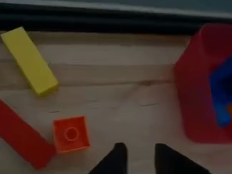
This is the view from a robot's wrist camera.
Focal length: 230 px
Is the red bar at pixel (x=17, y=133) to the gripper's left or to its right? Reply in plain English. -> The lateral correction needed for the red bar at pixel (x=17, y=133) is to the left.
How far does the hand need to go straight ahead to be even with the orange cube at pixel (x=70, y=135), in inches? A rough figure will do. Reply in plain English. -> In the pointing direction, the distance still to close between the jaws and the orange cube at pixel (x=70, y=135) is 4in.
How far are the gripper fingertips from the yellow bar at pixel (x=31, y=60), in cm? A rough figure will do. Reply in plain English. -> From the fingertips, the distance to the yellow bar at pixel (x=31, y=60) comes to 17cm.
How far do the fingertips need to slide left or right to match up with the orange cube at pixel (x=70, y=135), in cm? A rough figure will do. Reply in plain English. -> The left-right offset of the orange cube at pixel (x=70, y=135) with respect to the end effector is 6cm left.
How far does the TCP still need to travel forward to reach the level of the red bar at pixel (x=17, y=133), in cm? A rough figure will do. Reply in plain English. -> In the gripper's forward direction, the gap from the tips to the red bar at pixel (x=17, y=133) measures 10cm.
